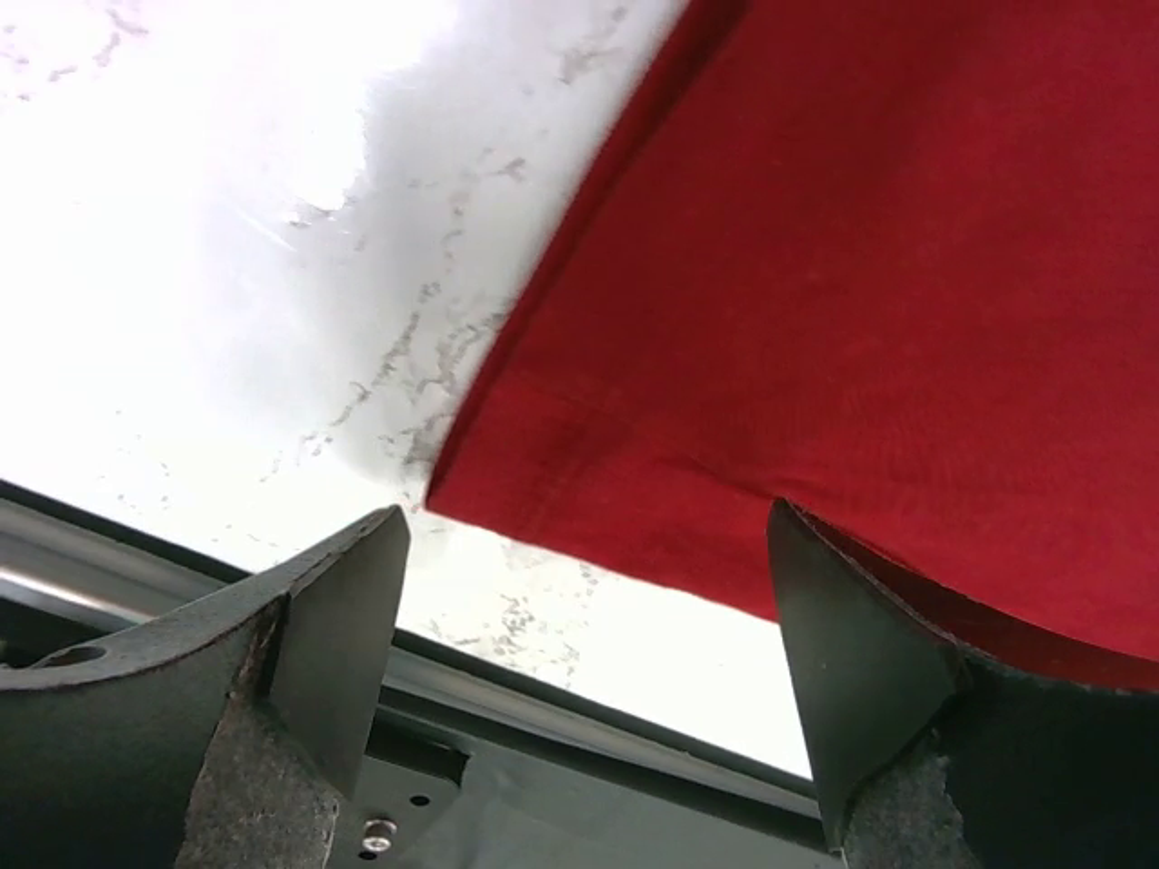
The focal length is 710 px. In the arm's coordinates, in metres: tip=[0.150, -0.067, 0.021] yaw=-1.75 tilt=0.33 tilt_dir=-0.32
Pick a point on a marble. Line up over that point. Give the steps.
Marble: pixel (279, 212)
Spot straight below the gripper: (579, 486)
Offset right in the picture ~ -0.053 m
Offset up in the picture ~ 0.063 m
Picture right, in the arm's axes = (cos(yaw), sin(yaw)) = (cos(-1.75), sin(-1.75)) = (-0.178, -0.984)
Picture up, in the arm's axes = (-sin(yaw), cos(yaw)) = (0.984, -0.178)
Move = offset right * picture right + offset up * picture up = -0.053 * (-0.178, -0.984) + 0.063 * (0.984, -0.178) = (0.071, 0.041) m
Target = tip + move = (0.150, -0.067) + (0.071, 0.041) = (0.221, -0.026) m
Length of the move = sqrt(0.071**2 + 0.041**2) = 0.082 m
Lined up to begin with (within 0.02 m)? 0.082 >= 0.02, so no
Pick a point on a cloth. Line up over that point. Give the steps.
Cloth: pixel (846, 276)
Spot straight below the gripper: (579, 486)
Offset right in the picture ~ 0.051 m
Offset up in the picture ~ 0.050 m
Picture right, in the arm's axes = (cos(yaw), sin(yaw)) = (cos(-1.75), sin(-1.75)) = (-0.178, -0.984)
Picture up, in the arm's axes = (-sin(yaw), cos(yaw)) = (0.984, -0.178)
Move = offset right * picture right + offset up * picture up = 0.051 * (-0.178, -0.984) + 0.050 * (0.984, -0.178) = (0.040, -0.059) m
Target = tip + move = (0.150, -0.067) + (0.040, -0.059) = (0.190, -0.126) m
Length of the move = sqrt(0.040**2 + (-0.059)**2) = 0.071 m
Lined up to begin with (within 0.02 m)? 0.071 >= 0.02, so no
